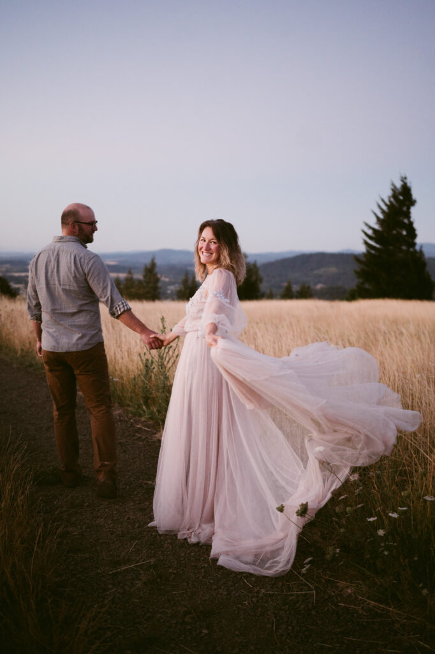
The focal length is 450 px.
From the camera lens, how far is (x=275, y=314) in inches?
615

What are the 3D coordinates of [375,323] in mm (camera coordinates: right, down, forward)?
(3966, -88, 11219)

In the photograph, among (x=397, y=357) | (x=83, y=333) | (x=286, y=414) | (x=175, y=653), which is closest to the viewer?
(x=175, y=653)

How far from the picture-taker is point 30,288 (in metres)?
4.11

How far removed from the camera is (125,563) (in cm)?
305

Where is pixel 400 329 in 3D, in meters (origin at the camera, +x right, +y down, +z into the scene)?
(3.90, 0.06, 9.48)

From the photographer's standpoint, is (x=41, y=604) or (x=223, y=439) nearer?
(x=41, y=604)

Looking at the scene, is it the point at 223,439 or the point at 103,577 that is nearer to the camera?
the point at 103,577

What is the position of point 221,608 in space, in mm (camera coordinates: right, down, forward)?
(25, 1662, 2641)

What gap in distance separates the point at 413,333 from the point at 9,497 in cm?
764

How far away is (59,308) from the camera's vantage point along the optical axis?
3941 millimetres

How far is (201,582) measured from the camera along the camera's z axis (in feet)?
9.44

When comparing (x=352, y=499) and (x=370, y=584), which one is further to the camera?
(x=352, y=499)

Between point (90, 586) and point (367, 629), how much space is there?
1644mm

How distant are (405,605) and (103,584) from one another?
71.5 inches

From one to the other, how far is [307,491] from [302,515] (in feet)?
0.86

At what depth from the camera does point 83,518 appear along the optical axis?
3641 mm

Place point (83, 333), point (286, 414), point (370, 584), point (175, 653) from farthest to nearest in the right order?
point (83, 333) > point (286, 414) > point (370, 584) > point (175, 653)

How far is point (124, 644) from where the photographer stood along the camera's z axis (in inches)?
90.5

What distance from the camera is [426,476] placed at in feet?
12.1

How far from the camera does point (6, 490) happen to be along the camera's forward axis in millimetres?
3342

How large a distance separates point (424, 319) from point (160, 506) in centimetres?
1023

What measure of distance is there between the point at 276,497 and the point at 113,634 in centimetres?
136
